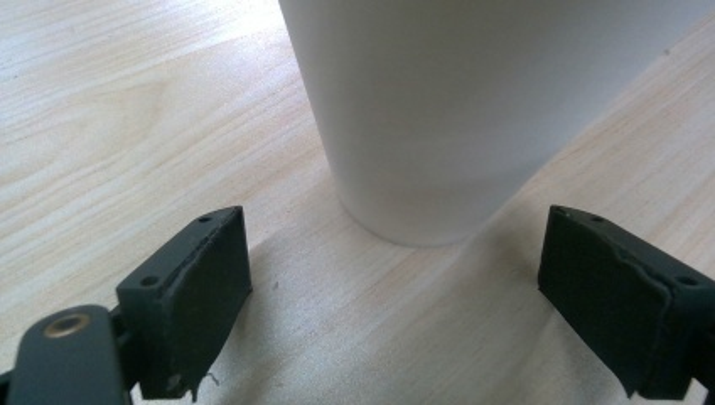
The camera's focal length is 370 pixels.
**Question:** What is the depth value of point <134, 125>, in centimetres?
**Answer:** 13.3 centimetres

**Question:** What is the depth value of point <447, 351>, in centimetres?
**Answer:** 9.7 centimetres

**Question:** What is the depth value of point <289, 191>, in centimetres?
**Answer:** 12.0 centimetres

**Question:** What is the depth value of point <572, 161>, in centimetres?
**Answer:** 12.5 centimetres

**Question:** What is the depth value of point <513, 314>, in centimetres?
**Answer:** 10.1 centimetres

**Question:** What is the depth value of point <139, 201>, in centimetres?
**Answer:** 11.8 centimetres

